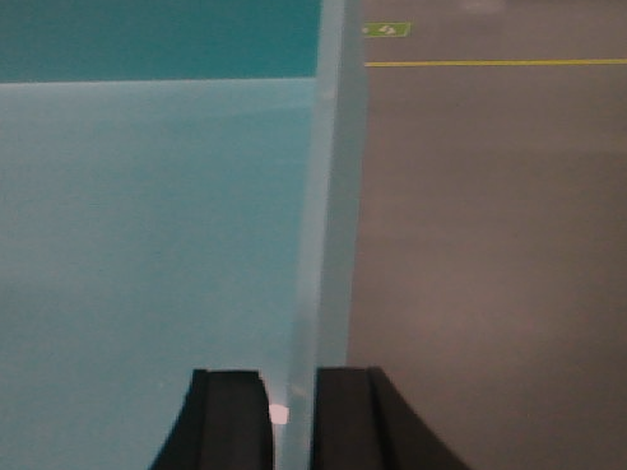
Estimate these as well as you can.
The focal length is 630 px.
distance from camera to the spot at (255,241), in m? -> 0.214 m
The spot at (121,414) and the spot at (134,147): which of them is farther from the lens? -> the spot at (134,147)
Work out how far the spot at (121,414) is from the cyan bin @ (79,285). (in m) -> 0.048 m
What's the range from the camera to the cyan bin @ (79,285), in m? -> 0.213 m
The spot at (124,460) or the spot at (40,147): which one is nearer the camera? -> the spot at (124,460)
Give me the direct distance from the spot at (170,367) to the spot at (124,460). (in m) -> 0.030 m
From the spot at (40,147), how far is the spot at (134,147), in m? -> 0.037 m
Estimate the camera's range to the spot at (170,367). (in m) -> 0.198 m
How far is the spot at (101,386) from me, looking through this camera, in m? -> 0.199 m
